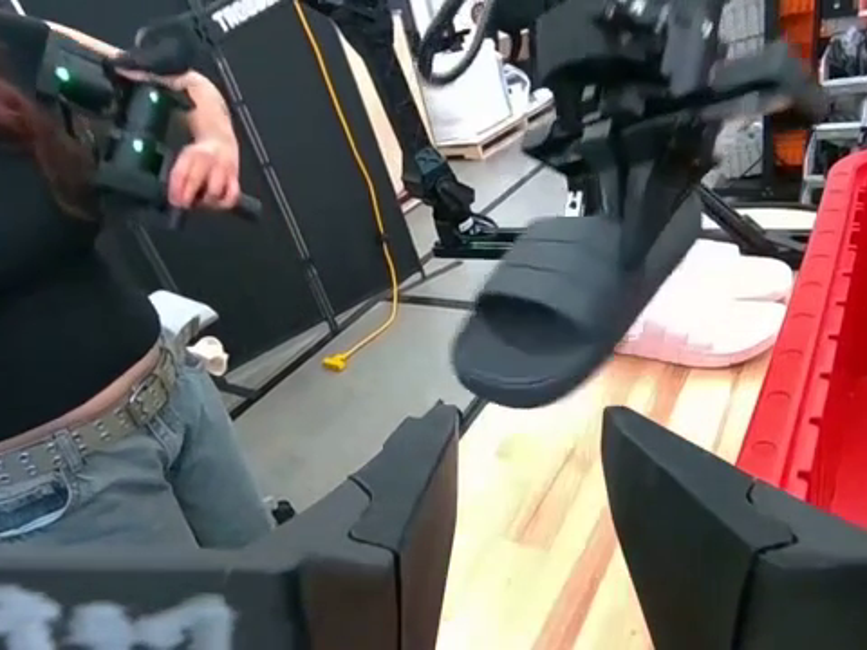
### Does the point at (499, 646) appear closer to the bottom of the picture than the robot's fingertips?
yes

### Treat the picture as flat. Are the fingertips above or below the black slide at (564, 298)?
below

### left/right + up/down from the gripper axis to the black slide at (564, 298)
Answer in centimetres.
right: 4.3 cm, down: 4.7 cm

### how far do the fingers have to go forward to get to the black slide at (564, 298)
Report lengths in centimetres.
about 22.3 cm

